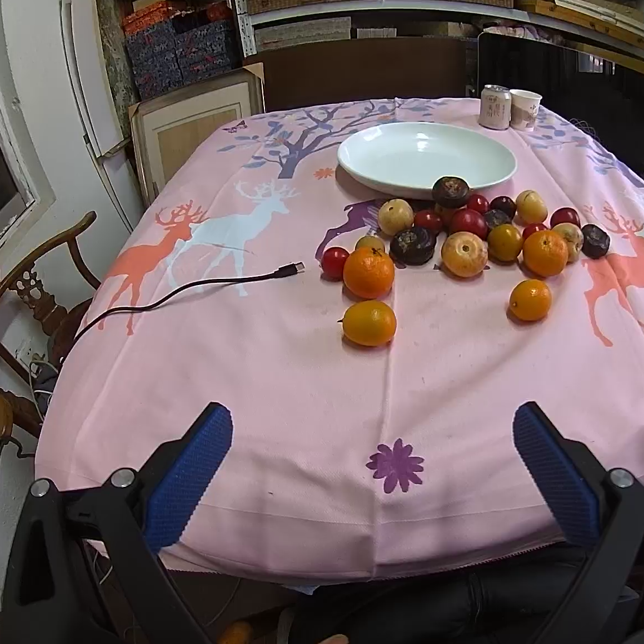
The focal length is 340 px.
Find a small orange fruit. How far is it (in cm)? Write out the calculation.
Pixel: (369, 272)
Edge pixels: (343, 273), (394, 273)
Size in pixels = 394 − 343 = 51 px
Actual size ≈ 4.3 cm
Distance from the camera = focal length × actual size ÷ size in pixels = 340 × 4.3 ÷ 51 = 28.7 cm
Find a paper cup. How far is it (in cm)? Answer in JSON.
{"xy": [526, 101], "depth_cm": 55.7}
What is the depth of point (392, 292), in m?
0.309
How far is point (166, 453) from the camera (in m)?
0.073
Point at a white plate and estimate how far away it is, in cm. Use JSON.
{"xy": [399, 159], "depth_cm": 48.7}
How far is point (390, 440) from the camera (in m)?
0.209
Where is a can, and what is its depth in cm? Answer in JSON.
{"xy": [495, 111], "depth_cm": 58.0}
